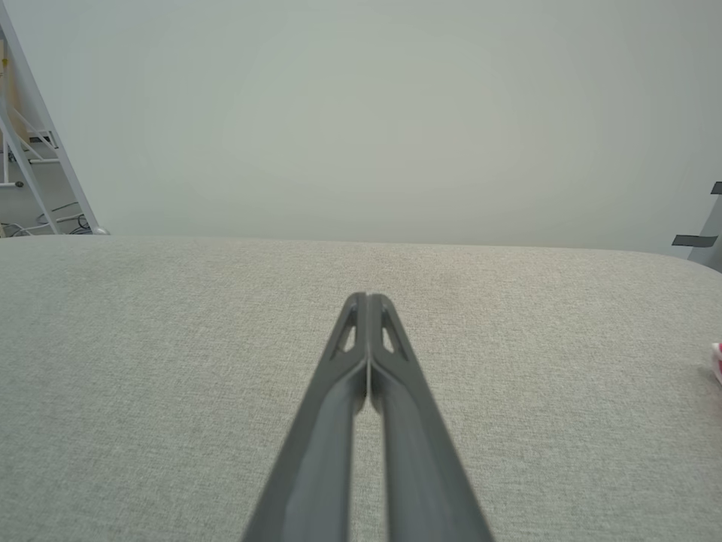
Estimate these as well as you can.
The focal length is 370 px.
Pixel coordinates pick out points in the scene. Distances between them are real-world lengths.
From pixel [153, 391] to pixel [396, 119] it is 0.496 metres.
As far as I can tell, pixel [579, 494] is 0.203 metres from the camera.
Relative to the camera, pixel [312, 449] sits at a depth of 0.061 metres.
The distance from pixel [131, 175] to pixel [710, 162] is 0.995 metres.
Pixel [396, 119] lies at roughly 0.577 metres from the camera.
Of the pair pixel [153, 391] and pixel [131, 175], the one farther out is pixel [131, 175].
